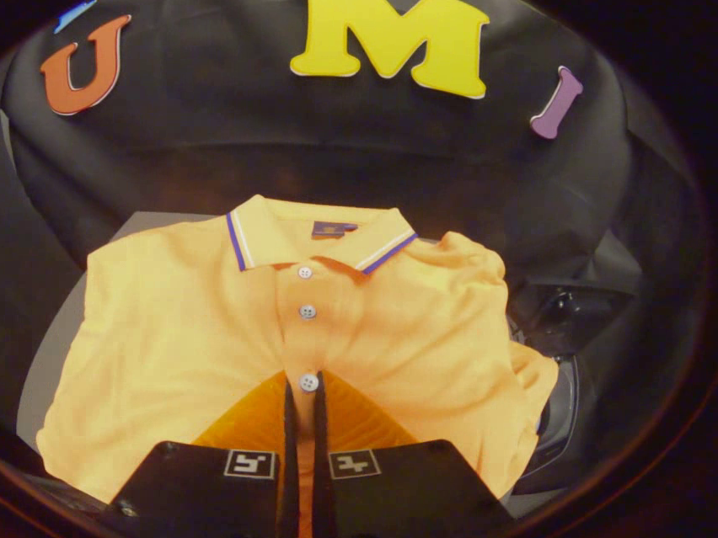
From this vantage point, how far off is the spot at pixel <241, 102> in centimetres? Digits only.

36.2

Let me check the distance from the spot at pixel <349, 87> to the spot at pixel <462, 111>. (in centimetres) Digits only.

23.6

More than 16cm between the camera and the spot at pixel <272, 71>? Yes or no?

Yes

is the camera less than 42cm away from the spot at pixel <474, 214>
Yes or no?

No

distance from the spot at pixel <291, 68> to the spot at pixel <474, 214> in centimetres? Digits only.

58.6

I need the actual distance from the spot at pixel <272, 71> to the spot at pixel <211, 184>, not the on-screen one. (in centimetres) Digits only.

30.8

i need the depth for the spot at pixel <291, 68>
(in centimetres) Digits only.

32.6

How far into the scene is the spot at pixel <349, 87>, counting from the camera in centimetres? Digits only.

37.7

